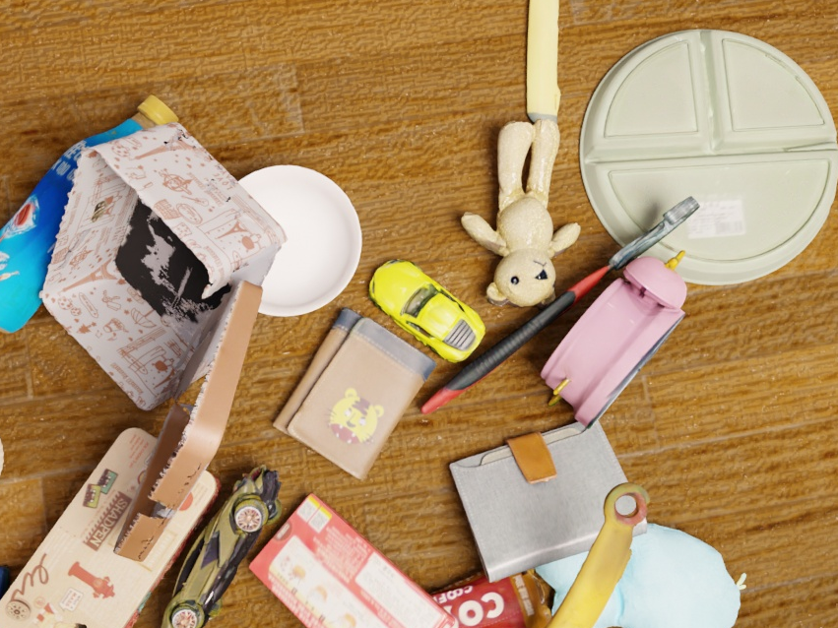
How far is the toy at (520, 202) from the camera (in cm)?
73.9
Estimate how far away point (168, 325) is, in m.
0.561
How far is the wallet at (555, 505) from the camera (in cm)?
70.9
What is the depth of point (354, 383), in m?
0.715
